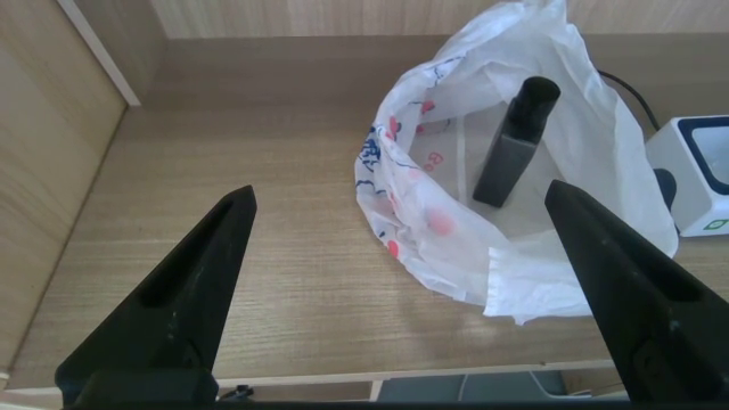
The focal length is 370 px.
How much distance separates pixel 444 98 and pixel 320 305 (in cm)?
27.1

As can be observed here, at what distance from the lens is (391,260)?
1.133 feet

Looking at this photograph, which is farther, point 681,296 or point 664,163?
point 664,163

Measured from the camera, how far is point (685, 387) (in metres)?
0.07

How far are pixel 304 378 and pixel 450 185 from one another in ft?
0.76

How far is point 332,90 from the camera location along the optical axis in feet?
1.56

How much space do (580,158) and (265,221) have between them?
0.32 metres

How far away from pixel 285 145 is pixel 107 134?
0.623ft

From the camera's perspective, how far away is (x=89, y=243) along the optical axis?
34.2 cm

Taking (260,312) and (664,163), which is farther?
(664,163)

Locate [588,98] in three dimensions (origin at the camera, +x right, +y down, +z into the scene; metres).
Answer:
(0.216, -0.113, 0.367)

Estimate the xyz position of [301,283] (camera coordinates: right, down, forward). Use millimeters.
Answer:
(-57, 61, 329)

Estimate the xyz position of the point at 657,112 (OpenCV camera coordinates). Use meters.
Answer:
(0.369, -0.129, 0.477)

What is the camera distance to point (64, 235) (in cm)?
33.9

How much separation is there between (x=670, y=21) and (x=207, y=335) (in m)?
0.74

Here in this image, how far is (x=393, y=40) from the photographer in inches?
21.26

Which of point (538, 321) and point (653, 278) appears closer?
point (653, 278)

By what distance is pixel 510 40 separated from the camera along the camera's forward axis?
389 mm

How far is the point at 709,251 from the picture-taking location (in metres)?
0.37

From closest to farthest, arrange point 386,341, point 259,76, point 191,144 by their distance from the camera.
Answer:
point 386,341, point 191,144, point 259,76

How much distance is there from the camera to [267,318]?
0.31m

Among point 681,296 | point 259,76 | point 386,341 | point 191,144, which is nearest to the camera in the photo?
point 681,296

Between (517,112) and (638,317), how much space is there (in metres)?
0.26
